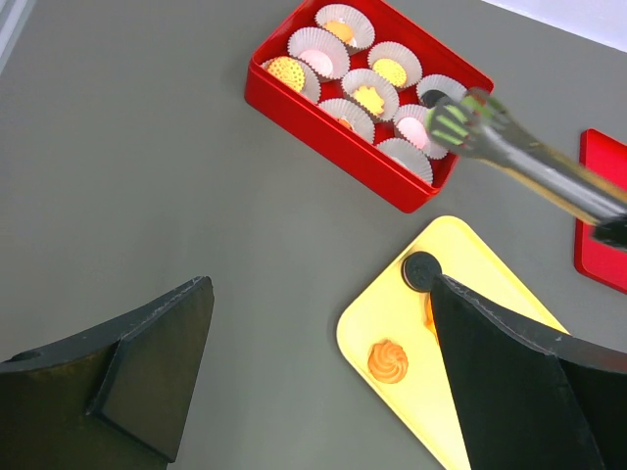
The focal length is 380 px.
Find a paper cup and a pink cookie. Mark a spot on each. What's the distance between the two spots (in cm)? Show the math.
Paper cup: pixel (310, 41), depth ≈ 47.4 cm
Pink cookie: pixel (409, 126), depth ≈ 48.0 cm
Difference across the image ≈ 16.3 cm
Depth difference = 48.0 - 47.4 = 0.6 cm
Distance = sqrt(difference across the image^2 + depth difference^2) = sqrt(16.3^2 + 0.6^2) = 16.3 cm
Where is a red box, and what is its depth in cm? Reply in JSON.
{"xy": [286, 107], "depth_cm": 41.4}
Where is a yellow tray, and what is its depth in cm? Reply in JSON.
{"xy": [388, 310], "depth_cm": 40.7}
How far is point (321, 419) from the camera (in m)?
0.36
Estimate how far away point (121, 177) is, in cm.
37.9
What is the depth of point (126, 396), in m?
0.09
